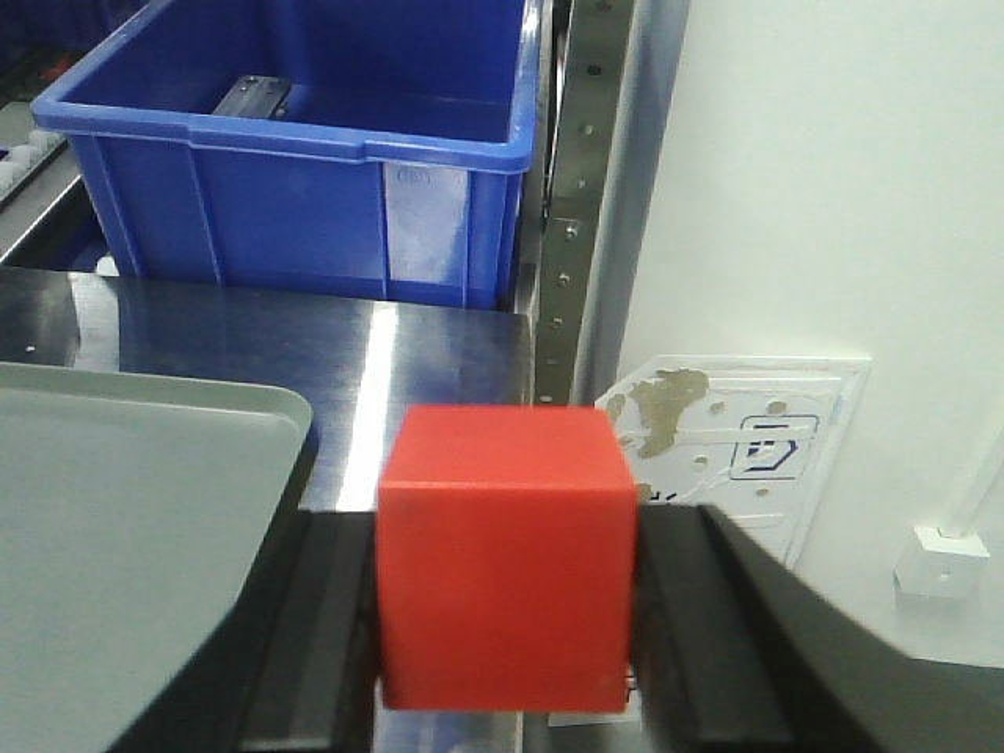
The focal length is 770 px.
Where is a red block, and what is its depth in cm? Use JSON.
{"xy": [507, 513], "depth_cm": 9.7}
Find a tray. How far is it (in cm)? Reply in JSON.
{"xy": [145, 485], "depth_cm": 42.0}
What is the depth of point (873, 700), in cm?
6.6
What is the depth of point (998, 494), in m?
0.975
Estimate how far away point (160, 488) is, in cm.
42.0
